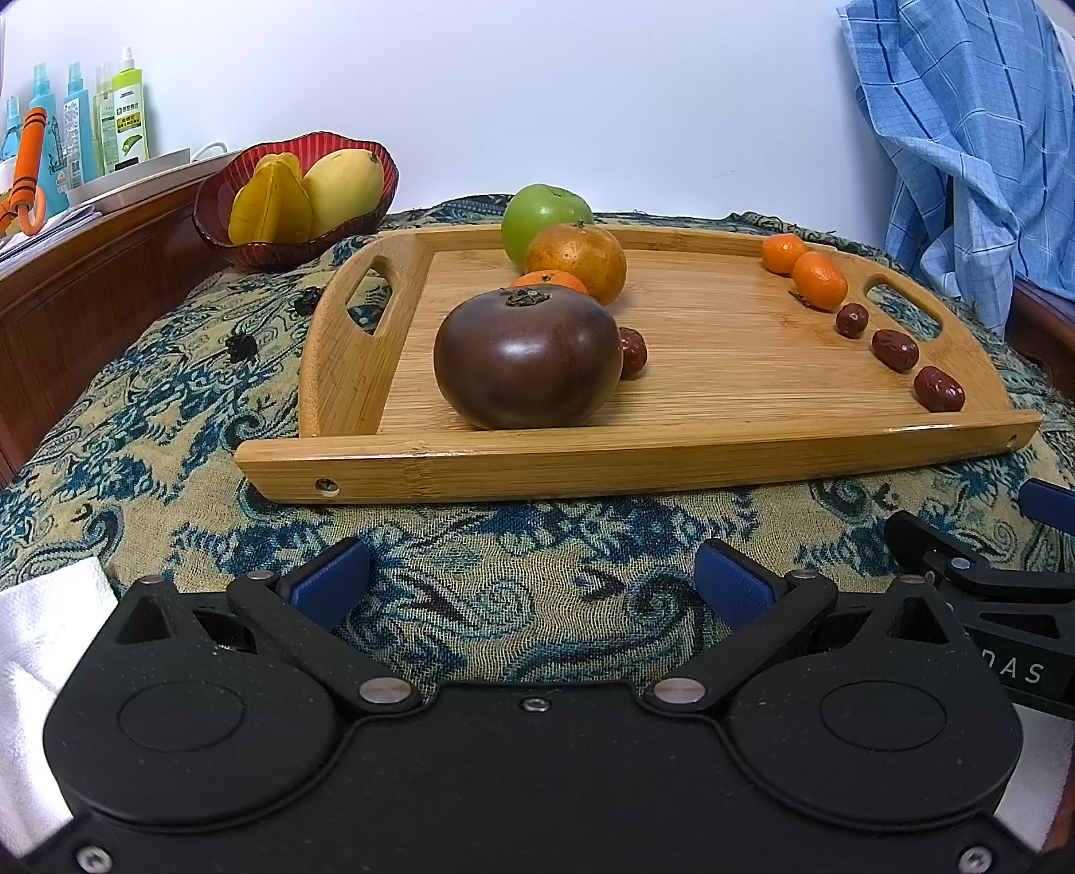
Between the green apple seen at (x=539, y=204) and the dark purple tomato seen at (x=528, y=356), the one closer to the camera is the dark purple tomato.
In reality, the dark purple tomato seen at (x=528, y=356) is 0.063 meters wide.
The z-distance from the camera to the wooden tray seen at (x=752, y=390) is 0.214 meters.
